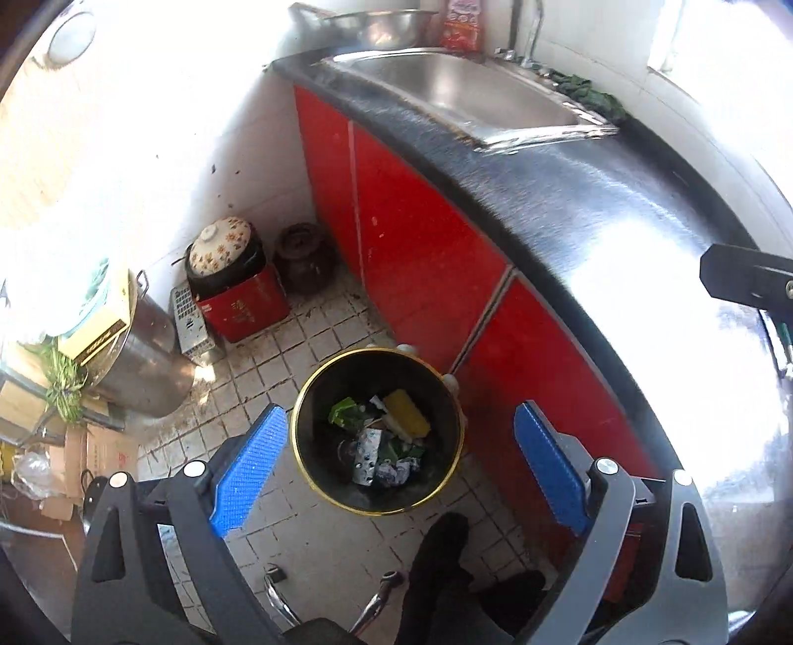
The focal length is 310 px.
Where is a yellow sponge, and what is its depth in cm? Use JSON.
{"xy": [400, 406], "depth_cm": 57.2}
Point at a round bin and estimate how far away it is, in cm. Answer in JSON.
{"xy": [367, 372], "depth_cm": 51.3}
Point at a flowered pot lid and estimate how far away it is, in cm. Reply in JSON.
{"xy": [221, 242], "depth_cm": 74.8}
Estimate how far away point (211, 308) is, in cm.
79.0
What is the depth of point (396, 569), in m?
0.661
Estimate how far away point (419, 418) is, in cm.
55.5
